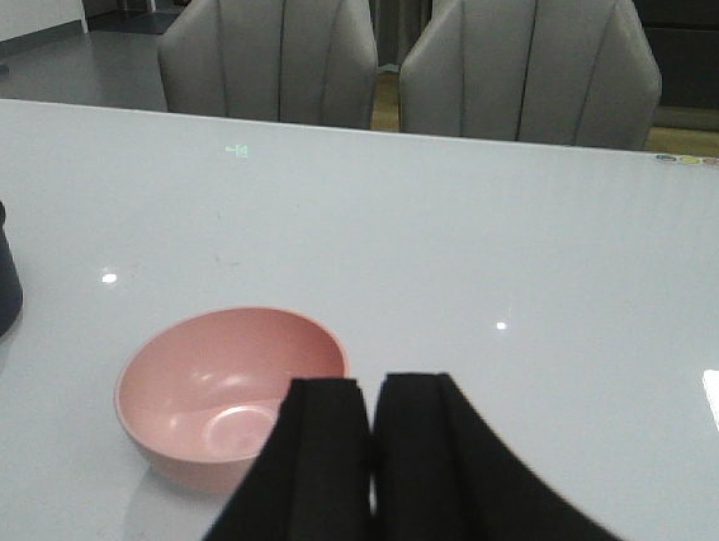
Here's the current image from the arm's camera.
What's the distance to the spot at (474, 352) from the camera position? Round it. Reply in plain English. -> The distance between the lens and the spot at (474, 352) is 48cm.
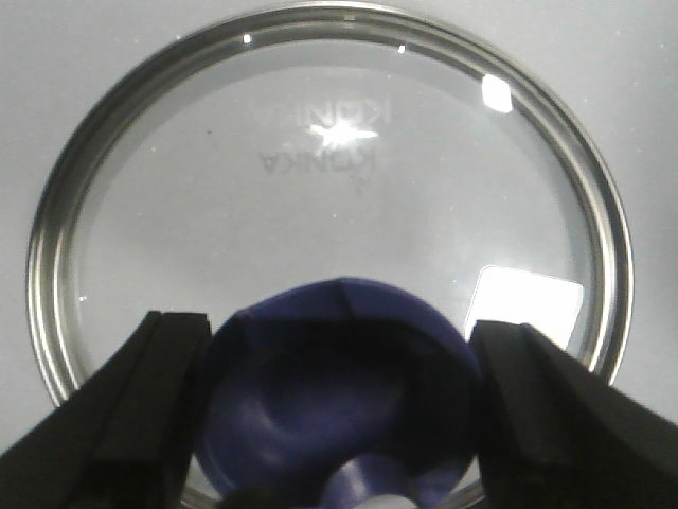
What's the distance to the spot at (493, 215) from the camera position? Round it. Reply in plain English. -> The distance between the lens and the spot at (493, 215) is 16cm.
